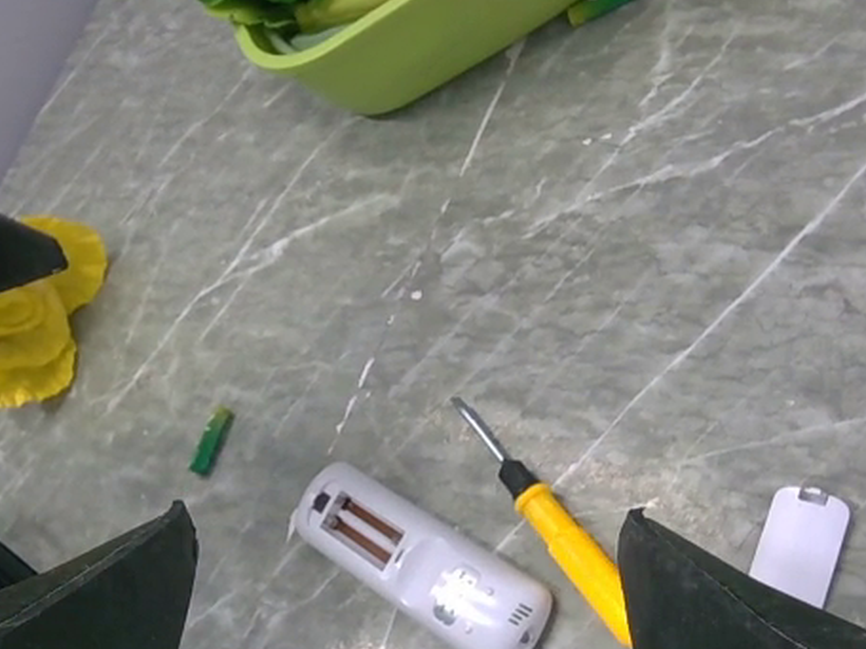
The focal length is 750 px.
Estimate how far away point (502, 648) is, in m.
0.315
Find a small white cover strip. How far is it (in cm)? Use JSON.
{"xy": [802, 541], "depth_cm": 28.2}
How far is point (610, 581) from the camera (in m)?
0.303
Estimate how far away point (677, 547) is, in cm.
12.0
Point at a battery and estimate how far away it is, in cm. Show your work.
Location: (209, 441)
Endpoints: (198, 473), (226, 409)
Apparent size = sqrt((226 - 198)**2 + (473 - 409)**2) = 70 px
Real size ~ 4.2 cm
Depth = focal length * real size / apparent size = 750 * 4.2 / 70 = 45.0 cm
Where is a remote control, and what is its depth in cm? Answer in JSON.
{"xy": [420, 594], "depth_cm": 33.7}
